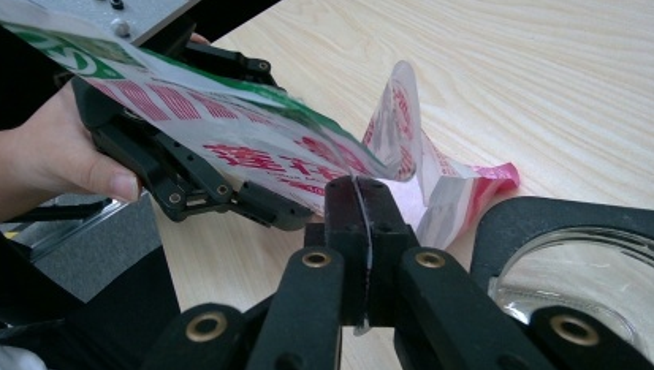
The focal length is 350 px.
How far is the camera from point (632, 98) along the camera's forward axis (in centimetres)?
21.9

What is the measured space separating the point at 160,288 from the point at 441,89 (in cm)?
32.9

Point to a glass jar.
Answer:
(591, 271)

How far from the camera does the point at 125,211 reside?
127.6cm

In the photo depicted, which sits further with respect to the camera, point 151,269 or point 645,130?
point 151,269

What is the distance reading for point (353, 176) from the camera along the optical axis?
118 millimetres

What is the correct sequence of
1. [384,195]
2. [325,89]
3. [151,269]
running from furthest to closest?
[151,269] > [325,89] > [384,195]

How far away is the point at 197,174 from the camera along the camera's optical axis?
0.568 ft

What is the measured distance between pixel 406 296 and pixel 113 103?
166 millimetres

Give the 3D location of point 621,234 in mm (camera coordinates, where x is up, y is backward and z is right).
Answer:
(-15, -105, 90)

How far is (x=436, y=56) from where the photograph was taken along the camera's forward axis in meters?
0.296

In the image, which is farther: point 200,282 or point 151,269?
point 151,269

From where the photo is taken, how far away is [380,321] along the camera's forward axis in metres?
0.081

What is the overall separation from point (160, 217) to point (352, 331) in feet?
0.612

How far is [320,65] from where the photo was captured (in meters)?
0.337

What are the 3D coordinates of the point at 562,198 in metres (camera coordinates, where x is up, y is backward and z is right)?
(-0.008, -0.197, 0.135)

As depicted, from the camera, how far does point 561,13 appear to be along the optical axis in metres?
0.281

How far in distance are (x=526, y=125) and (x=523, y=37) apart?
0.098m
